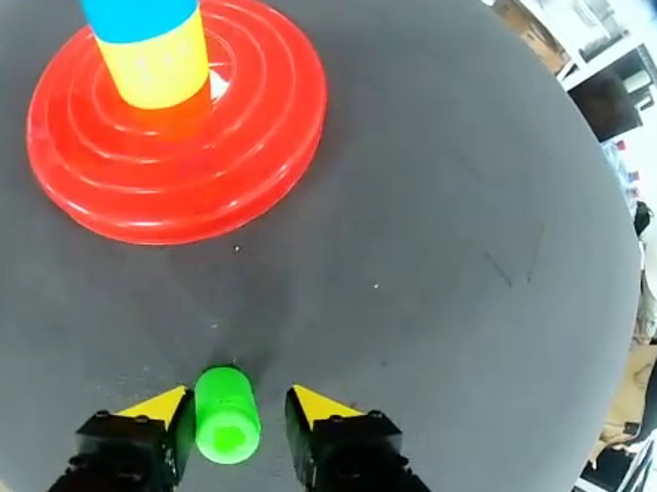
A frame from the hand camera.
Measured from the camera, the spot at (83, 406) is 4.2 inches away.
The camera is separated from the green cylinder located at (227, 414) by 3.3 inches.
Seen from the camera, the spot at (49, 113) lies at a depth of 4.1 inches.
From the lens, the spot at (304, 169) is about 6.3 inches away.
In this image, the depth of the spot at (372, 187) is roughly 6.7 inches.
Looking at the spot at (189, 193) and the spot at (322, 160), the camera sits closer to the spot at (189, 193).
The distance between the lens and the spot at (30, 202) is 4.4 inches.
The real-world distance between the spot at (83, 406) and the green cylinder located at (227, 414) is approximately 3.9 inches.
